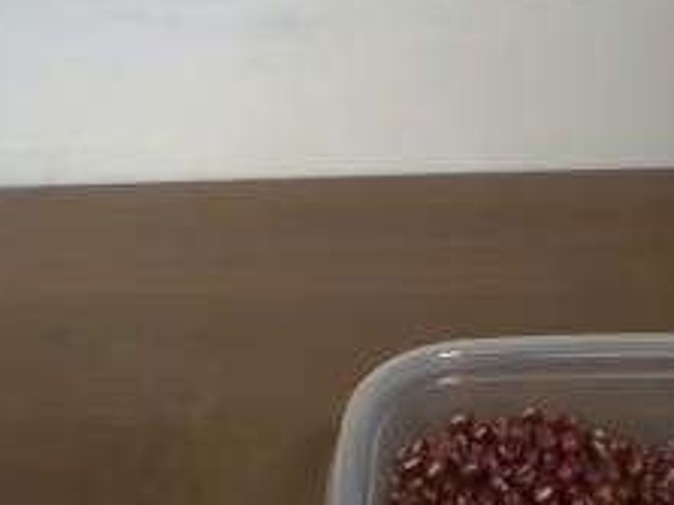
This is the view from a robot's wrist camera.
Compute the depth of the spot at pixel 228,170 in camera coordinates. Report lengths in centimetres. About 64.3 cm
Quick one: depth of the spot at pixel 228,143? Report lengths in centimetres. About 63.4 cm
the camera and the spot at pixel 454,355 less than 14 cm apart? No
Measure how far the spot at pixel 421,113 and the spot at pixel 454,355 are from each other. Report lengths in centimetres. About 32.5 cm
